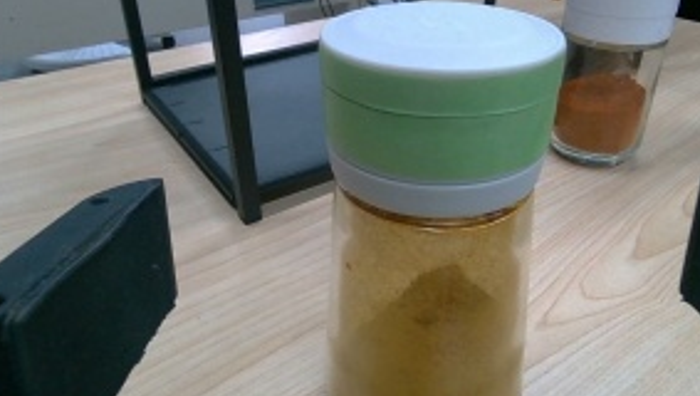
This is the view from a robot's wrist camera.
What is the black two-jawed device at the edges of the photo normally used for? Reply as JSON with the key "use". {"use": "gripping and picking up objects"}
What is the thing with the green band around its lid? A jar of yellowish-brown powder
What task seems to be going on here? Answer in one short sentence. A gripper seems to be reaching for a seasoning jar on a table.
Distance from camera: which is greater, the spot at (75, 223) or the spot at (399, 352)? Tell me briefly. The spot at (399, 352) is the more distant one.
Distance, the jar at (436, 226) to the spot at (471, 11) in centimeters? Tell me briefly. Close to 6.4 cm.
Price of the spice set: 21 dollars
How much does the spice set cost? 21 dollars
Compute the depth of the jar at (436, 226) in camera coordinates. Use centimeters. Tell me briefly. I'd estimate 13.6 cm.
